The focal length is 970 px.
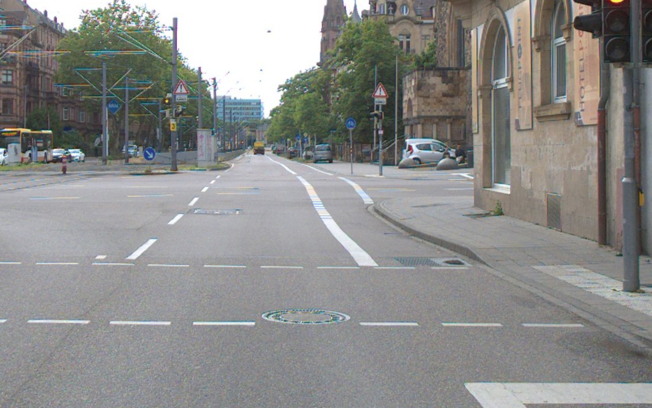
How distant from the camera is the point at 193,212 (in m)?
22.2

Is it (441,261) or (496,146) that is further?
(496,146)

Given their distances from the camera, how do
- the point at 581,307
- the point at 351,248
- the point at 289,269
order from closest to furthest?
1. the point at 581,307
2. the point at 289,269
3. the point at 351,248

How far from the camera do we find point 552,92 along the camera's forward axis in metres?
16.8

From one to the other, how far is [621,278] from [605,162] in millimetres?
3015

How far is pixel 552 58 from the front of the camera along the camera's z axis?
16801 millimetres

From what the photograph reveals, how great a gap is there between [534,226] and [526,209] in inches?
51.9

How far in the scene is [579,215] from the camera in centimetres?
1515

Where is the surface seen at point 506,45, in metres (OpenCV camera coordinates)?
(3.69, -3.10, 19.97)

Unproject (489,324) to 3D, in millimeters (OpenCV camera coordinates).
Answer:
(1364, 955, 8304)

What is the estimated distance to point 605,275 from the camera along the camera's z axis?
1143 centimetres

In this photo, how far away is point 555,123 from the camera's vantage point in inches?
639

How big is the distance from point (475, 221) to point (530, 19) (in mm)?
3731

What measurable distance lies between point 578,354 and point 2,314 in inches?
185

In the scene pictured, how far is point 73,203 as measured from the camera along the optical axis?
948 inches

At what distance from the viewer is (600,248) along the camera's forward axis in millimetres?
13436

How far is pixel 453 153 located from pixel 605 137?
51.2m

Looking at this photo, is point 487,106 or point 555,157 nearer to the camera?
point 555,157

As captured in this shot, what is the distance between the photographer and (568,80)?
15344mm

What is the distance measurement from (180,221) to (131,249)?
17.5ft

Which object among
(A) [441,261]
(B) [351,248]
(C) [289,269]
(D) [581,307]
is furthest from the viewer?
(B) [351,248]

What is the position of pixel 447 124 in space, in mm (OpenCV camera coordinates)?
(9010, -5641, 72796)
